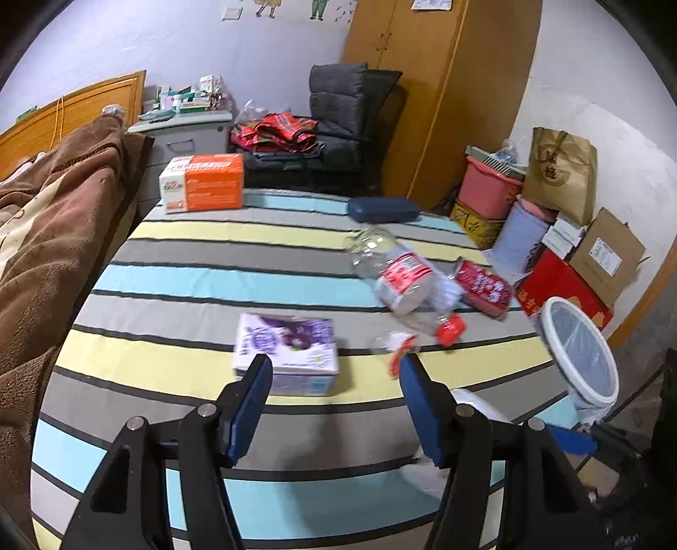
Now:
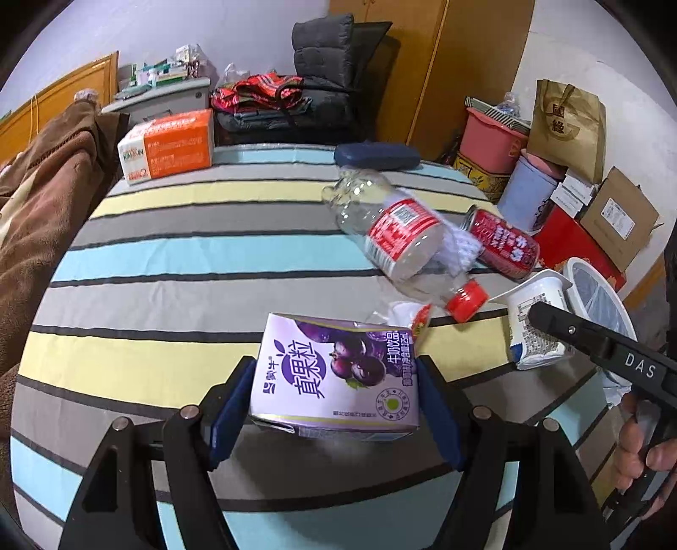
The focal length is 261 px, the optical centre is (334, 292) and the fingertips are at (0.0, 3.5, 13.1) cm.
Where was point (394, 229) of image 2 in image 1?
[402, 272]
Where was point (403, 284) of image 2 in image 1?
[404, 317]
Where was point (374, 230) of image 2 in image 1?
[386, 272]
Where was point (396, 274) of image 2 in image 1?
[400, 309]
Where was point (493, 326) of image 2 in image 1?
[472, 353]
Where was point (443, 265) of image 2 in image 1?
[432, 305]
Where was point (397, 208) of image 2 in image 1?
[404, 258]
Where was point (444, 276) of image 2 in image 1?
[433, 313]
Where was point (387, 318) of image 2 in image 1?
[387, 343]
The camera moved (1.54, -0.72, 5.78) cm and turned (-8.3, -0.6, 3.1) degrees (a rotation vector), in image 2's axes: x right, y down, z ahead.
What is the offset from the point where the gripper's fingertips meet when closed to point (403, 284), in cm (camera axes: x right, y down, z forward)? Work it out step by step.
In image 1: (404, 317)
Lens distortion: small
With the camera's turn undone = (404, 317) rotated by (8.3, 0.6, -3.1) degrees = (407, 275)
Shift in y = 275 - 284 = -9 px, too small to triangulate
Depth ~ 18.8 cm
Right of the camera = (x - centre x) * depth / focal length = (403 - 334) * 18.8 / 261 = 5.0 cm
Down from the camera = (y - centre y) * depth / focal length = (284 - 292) * 18.8 / 261 = -0.6 cm
Offset = (right, down, depth) - fingertips = (5.0, -0.6, 18.8) - (0.0, 3.5, 13.1) = (5.0, -4.1, 5.7) cm
Would the fingertips close on that exact spot? no
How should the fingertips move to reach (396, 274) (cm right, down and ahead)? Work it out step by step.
In image 1: (400, 309)
Lens distortion: small
With the camera's turn undone = (400, 309) rotated by (8.3, 0.6, -3.1) degrees = (403, 267)
Shift in x = 403 - 396 = 7 px, too small to triangulate
Depth ~ 18.3 cm
Right of the camera = (x - centre x) * depth / focal length = (396 - 334) * 18.3 / 261 = 4.3 cm
Down from the camera = (y - centre y) * depth / focal length = (274 - 292) * 18.3 / 261 = -1.3 cm
Offset = (right, down, depth) - fingertips = (4.3, -1.3, 18.3) - (0.0, 3.5, 13.1) = (4.3, -4.8, 5.2) cm
Would the fingertips close on that exact spot? no
